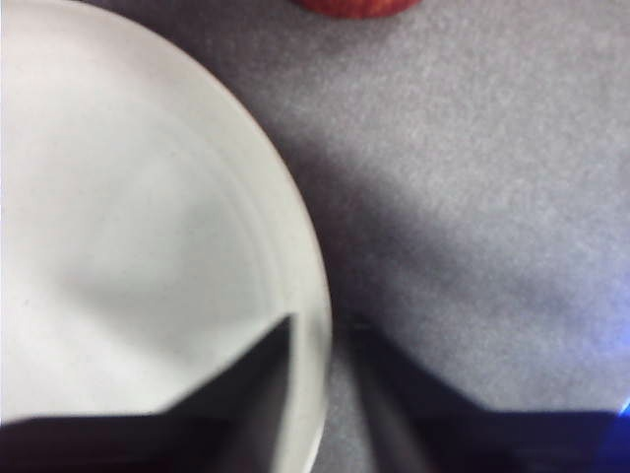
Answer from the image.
How far away is the plate at x=160, y=241 from the hand's fingertips? I need it in inches. Digits only. Answer: 2.3
